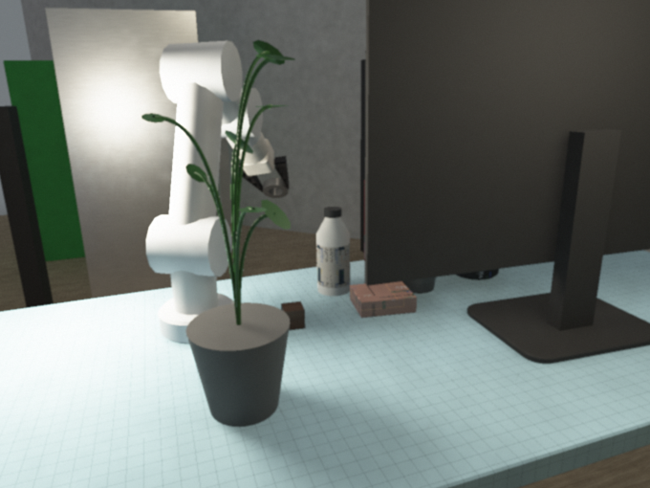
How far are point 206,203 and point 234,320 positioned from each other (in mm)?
211

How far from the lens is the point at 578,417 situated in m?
0.517

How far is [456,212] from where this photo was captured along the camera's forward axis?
1.987ft

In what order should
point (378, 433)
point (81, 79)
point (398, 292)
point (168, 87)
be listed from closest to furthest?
point (378, 433) → point (168, 87) → point (398, 292) → point (81, 79)

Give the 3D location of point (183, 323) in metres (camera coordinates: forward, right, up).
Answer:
(0.659, -0.198, -0.111)

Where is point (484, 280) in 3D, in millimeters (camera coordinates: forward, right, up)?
(879, 288, -67)

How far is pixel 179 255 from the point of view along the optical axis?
0.640 meters

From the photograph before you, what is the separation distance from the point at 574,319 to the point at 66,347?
0.713 meters

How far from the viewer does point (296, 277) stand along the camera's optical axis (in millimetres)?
909

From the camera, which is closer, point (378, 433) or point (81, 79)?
point (378, 433)

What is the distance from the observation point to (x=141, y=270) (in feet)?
5.964

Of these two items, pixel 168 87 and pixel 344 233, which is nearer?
pixel 168 87

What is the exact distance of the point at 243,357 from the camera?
18.27 inches

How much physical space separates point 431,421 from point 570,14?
1.636 ft

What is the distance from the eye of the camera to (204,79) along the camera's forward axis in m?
0.655

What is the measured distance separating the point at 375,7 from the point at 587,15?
27.4cm

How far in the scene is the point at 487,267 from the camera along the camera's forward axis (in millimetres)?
643
